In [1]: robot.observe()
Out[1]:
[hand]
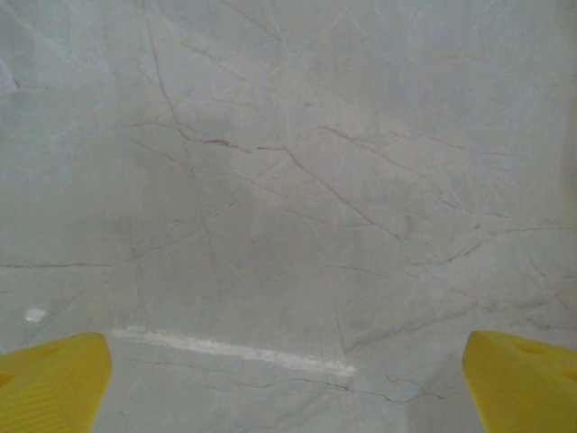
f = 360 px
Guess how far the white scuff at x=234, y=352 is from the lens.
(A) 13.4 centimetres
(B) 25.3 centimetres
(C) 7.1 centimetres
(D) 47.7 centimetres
A

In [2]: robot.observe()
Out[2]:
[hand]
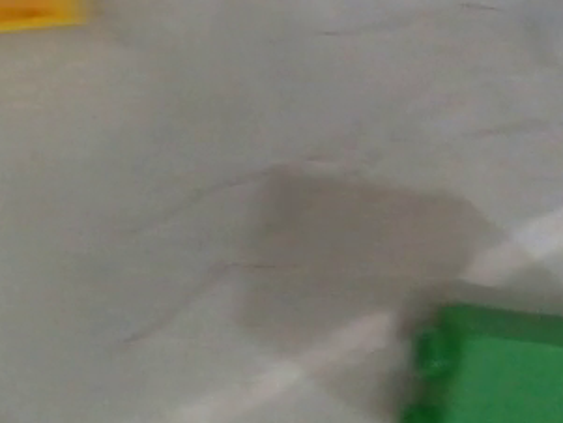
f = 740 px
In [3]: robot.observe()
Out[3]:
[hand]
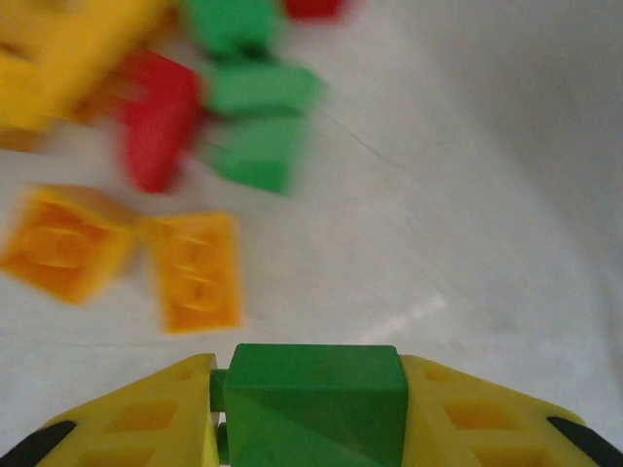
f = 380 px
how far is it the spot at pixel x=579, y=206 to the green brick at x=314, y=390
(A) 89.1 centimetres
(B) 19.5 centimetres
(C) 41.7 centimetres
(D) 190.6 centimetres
B

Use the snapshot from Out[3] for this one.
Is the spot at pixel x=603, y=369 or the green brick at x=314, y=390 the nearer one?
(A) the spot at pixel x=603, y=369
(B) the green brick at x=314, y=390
B

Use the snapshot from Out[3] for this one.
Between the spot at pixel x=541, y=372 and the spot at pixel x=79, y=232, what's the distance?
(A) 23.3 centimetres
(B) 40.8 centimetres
A

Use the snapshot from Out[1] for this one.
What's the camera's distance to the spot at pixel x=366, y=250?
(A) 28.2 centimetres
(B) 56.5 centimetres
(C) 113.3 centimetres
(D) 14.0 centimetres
D

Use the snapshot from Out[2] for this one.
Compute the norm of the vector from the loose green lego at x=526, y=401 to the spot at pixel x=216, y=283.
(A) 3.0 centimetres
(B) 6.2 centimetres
B

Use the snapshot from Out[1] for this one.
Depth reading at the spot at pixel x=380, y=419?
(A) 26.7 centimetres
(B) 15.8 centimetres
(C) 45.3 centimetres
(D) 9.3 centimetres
B

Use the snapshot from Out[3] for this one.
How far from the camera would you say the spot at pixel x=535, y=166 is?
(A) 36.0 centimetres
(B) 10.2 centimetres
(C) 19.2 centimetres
C

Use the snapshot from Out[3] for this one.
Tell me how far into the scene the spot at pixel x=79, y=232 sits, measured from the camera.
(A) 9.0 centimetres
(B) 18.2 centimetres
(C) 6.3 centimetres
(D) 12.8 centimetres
D

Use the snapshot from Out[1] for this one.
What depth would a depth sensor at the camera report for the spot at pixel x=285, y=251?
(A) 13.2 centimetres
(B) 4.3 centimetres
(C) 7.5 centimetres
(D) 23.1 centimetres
A

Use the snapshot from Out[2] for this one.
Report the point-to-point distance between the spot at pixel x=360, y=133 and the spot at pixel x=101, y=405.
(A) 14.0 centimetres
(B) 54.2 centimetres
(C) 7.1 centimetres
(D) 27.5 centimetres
C

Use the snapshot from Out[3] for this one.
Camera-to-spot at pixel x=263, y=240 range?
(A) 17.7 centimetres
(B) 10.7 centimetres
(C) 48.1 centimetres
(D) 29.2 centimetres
A

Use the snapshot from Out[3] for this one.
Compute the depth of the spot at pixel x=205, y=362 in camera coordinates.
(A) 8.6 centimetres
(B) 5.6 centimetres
A

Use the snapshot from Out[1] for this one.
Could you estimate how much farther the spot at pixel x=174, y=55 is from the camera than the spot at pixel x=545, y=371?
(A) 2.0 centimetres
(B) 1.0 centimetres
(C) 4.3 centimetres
C

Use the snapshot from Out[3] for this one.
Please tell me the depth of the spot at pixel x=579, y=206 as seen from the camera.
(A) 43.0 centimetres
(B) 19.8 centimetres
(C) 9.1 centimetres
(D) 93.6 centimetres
B

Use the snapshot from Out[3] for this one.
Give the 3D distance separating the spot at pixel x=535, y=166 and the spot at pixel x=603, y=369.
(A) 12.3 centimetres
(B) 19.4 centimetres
A

